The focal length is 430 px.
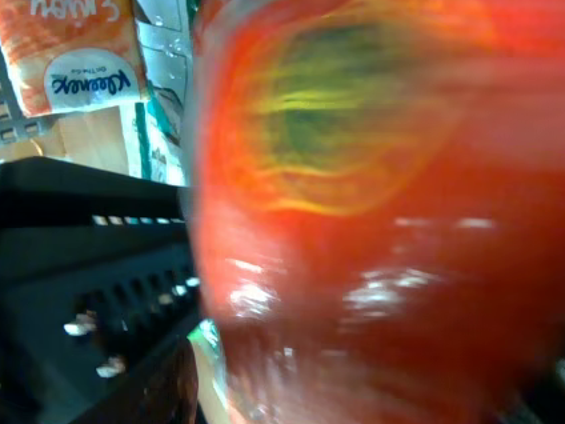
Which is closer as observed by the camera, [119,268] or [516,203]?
[516,203]

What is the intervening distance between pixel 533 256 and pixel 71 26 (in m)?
0.181

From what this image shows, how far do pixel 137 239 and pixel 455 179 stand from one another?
89mm

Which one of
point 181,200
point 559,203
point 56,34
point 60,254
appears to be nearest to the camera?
point 559,203

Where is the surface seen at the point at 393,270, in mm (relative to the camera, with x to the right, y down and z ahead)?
(19, 10, 72)

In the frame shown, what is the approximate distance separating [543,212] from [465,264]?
0.014 metres

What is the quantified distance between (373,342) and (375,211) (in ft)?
0.080

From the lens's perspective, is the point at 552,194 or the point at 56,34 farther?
the point at 56,34

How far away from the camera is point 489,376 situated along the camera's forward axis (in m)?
0.073

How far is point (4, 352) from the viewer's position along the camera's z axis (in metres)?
0.108

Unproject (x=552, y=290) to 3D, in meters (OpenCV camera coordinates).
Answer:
(0.041, 0.012, 0.062)

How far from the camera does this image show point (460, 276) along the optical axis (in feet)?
0.220

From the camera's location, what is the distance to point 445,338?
0.071 metres

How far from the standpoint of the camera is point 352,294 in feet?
0.254

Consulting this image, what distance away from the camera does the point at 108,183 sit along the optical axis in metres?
0.139

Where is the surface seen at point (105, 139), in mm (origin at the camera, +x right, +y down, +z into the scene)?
(-167, -69, 426)

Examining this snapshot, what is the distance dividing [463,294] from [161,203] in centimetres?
10.1

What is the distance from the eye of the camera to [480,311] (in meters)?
0.067

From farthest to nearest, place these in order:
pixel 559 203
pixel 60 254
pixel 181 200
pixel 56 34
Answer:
pixel 56 34
pixel 181 200
pixel 60 254
pixel 559 203

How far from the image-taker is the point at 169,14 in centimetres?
16.1

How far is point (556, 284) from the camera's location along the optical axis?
0.062 metres

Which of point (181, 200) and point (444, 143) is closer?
point (444, 143)

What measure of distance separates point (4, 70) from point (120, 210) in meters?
0.389
